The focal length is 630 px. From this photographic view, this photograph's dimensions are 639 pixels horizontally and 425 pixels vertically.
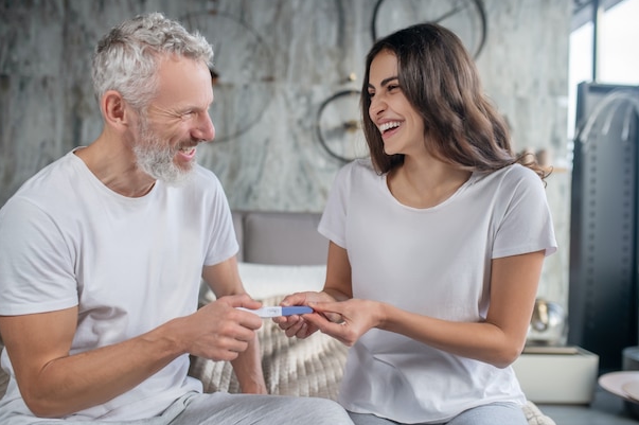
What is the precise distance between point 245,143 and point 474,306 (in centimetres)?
255

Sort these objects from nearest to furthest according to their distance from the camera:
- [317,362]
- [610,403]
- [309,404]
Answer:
1. [309,404]
2. [317,362]
3. [610,403]

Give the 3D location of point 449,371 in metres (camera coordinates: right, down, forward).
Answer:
(0.28, 0.34, 1.36)

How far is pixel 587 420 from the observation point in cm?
297

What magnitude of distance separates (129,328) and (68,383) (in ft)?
0.63

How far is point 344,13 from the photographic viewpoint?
3.74 metres

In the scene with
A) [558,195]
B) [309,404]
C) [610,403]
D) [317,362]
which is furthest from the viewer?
[558,195]

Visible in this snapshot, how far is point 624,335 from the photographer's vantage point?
3630 mm

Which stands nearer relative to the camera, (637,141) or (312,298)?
(312,298)

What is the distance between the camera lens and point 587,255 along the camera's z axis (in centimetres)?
364

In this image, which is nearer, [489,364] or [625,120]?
[489,364]

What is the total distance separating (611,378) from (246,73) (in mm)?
2471

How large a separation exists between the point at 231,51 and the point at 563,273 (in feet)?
7.90

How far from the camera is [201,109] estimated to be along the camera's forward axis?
141cm

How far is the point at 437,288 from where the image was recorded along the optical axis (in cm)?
138

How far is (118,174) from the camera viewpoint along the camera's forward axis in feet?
4.52

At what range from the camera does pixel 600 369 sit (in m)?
3.64

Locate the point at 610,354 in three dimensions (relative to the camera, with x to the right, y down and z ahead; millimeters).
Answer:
(1673, 815, 3637)

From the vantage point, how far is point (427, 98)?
4.61ft

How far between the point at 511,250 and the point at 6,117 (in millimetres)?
3187

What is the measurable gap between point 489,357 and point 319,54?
108 inches

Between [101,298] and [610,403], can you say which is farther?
[610,403]

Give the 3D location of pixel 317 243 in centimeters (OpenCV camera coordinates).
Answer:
(-1, 17, 346)
